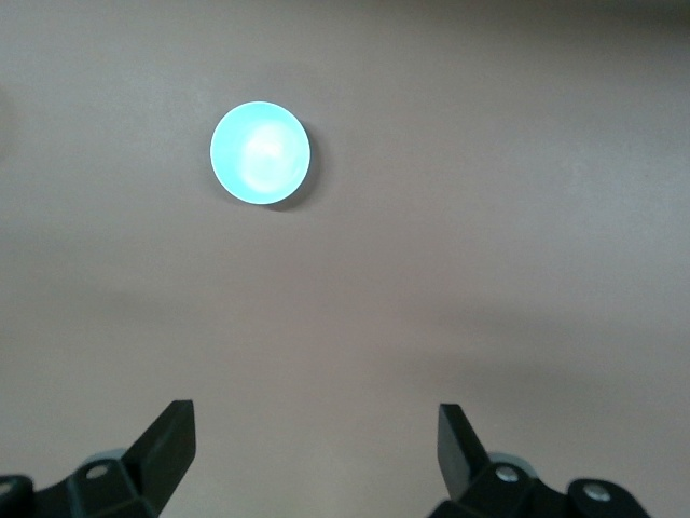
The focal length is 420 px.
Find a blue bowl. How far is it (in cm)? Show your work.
Location: (260, 142)
Opposite edges: (260, 101), (260, 203)
Size in pixels = 203 - 101 = 102 px
Physical size ≈ 12.1 cm
Depth = focal length · physical size / size in pixels = 420 · 12.1 / 102 = 49.8 cm
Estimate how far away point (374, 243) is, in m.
0.552
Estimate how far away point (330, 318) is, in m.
0.569
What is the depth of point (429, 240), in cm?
54.9
